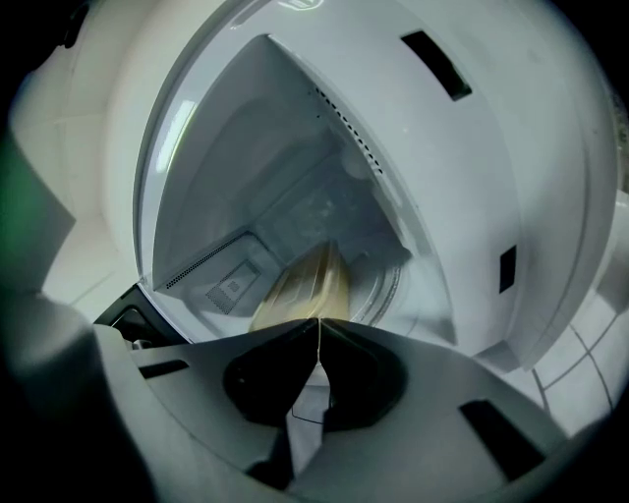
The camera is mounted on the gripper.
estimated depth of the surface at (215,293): 244 mm
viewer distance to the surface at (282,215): 345 mm
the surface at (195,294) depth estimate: 200 mm
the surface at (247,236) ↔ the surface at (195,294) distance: 183 mm
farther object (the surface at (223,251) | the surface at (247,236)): the surface at (247,236)
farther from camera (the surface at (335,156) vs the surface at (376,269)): the surface at (335,156)
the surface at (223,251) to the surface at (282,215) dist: 156 mm
